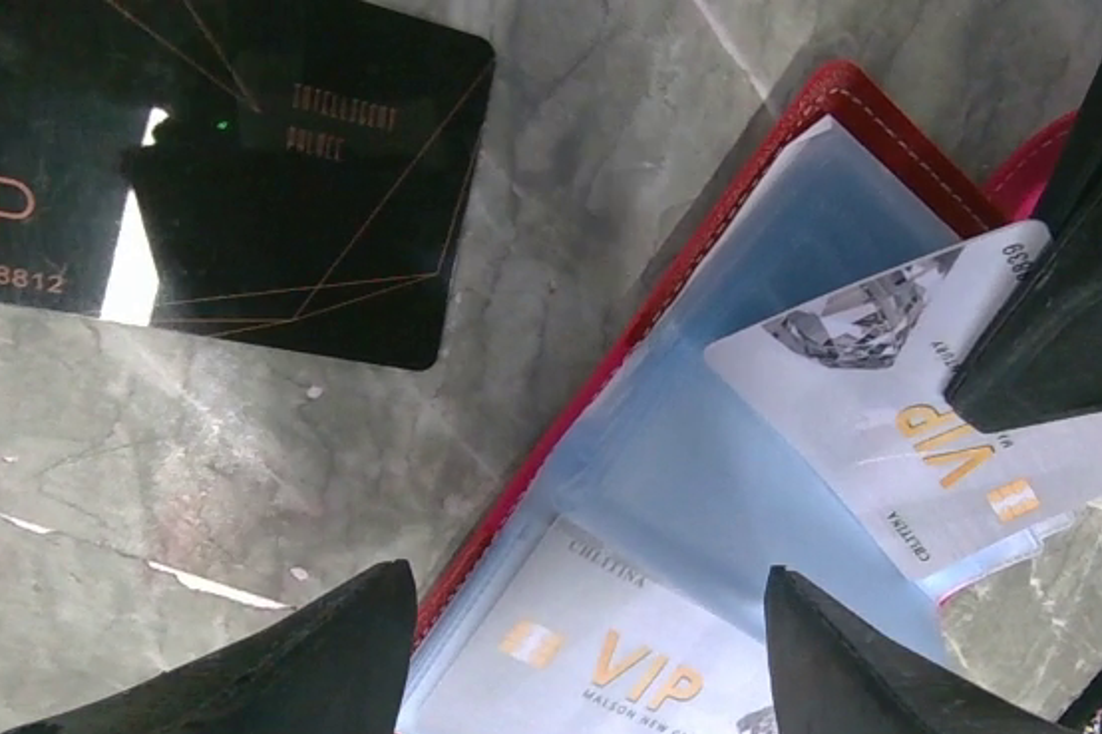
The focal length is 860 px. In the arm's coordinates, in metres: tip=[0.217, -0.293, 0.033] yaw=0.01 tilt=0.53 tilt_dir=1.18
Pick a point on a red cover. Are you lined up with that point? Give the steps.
Red cover: pixel (844, 98)
Going straight down, the gripper lands at: (577, 556)
Offset right in the image ≈ 0.045 m
Offset up in the image ≈ 0.078 m
Image right, in the arm's axes = (cos(yaw), sin(yaw)) = (cos(0.01), sin(0.01)) = (1.000, 0.010)
Image up, in the arm's axes = (-sin(yaw), cos(yaw)) = (-0.010, 1.000)
Move = offset right × image right + offset up × image up = 0.045 × (1.000, 0.010) + 0.078 × (-0.010, 1.000) = (0.044, 0.078) m
New position = tip + move = (0.217, -0.293) + (0.044, 0.078) = (0.261, -0.215) m
Length of the move = √(0.044² + 0.078²) = 0.090 m
Lined up (within 0.02 m)? 0.090 ≥ 0.02, so no
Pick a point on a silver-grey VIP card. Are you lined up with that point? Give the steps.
Silver-grey VIP card: pixel (597, 695)
Going straight down, the gripper lands at: (577, 556)
Offset right in the image ≈ 0.005 m
Offset up in the image ≈ -0.034 m
Image right, in the arm's axes = (cos(yaw), sin(yaw)) = (cos(0.01), sin(0.01)) = (1.000, 0.010)
Image up, in the arm's axes = (-sin(yaw), cos(yaw)) = (-0.010, 1.000)
Move = offset right × image right + offset up × image up = 0.005 × (1.000, 0.010) + (-0.034) × (-0.010, 1.000) = (0.005, -0.034) m
New position = tip + move = (0.217, -0.293) + (0.005, -0.034) = (0.222, -0.327) m
Length of the move = √(0.005² + (-0.034)²) = 0.034 m
Lined up (within 0.02 m)? 0.034 ≥ 0.02, so no
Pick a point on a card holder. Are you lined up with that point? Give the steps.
Card holder: pixel (663, 478)
Going straight down, the gripper lands at: (577, 556)
Offset right in the image ≈ 0.016 m
Offset up in the image ≈ 0.014 m
Image right, in the arm's axes = (cos(yaw), sin(yaw)) = (cos(0.01), sin(0.01)) = (1.000, 0.010)
Image up, in the arm's axes = (-sin(yaw), cos(yaw)) = (-0.010, 1.000)
Move = offset right × image right + offset up × image up = 0.016 × (1.000, 0.010) + 0.014 × (-0.010, 1.000) = (0.016, 0.014) m
New position = tip + move = (0.217, -0.293) + (0.016, 0.014) = (0.233, -0.279) m
Length of the move = √(0.016² + 0.014²) = 0.021 m
Lined up (within 0.02 m)? 0.021 ≥ 0.02, so no
